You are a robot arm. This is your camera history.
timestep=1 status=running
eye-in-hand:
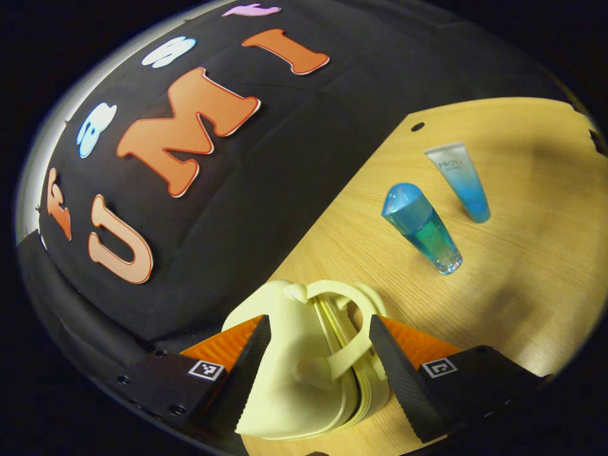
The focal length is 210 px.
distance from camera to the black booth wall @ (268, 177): 20.4 inches
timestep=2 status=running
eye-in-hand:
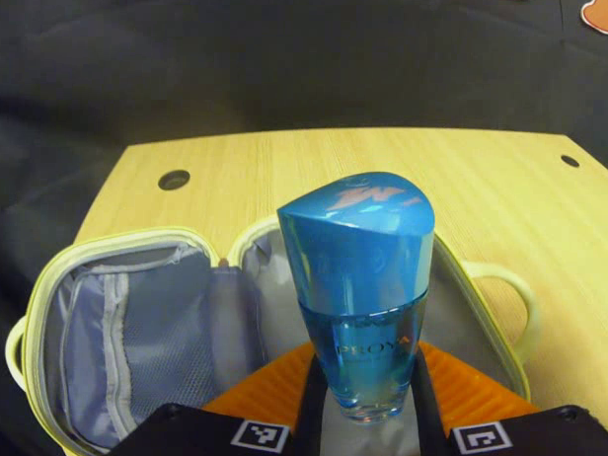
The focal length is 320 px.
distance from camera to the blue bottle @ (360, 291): 3.2 inches
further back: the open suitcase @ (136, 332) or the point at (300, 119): the point at (300, 119)
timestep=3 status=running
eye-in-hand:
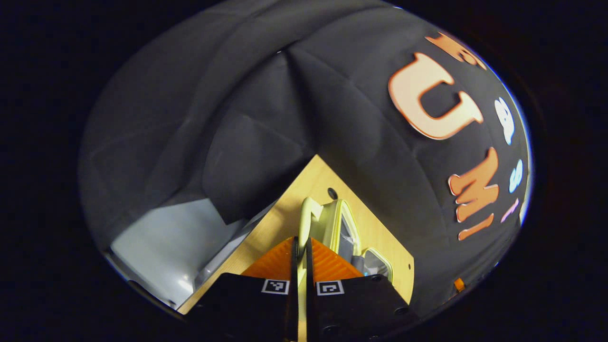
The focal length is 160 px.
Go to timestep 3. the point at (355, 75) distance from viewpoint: 13.5 inches
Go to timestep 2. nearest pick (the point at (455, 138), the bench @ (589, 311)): the bench @ (589, 311)
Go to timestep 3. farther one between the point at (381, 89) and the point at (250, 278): the point at (381, 89)
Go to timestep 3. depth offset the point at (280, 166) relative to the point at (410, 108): 11.7 inches
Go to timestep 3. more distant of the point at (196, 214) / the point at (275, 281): the point at (196, 214)
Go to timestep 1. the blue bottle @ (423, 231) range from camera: 5.8 inches
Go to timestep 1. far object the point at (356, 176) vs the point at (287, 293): the point at (356, 176)
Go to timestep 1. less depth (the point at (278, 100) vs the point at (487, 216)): the point at (487, 216)
